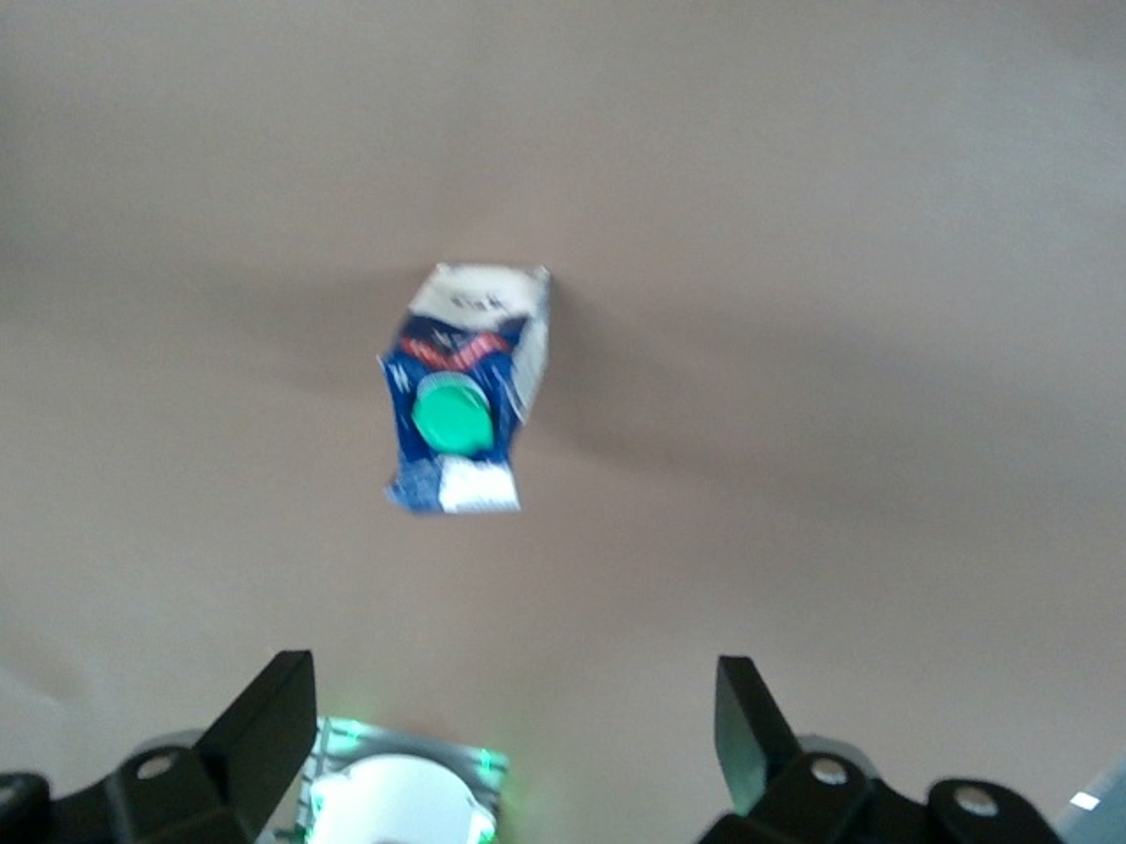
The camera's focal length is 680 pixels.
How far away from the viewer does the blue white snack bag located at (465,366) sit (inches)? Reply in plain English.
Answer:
The blue white snack bag located at (465,366) sits about 12.4 in away.
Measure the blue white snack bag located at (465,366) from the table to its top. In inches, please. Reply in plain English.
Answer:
Its top is 7.7 in up.
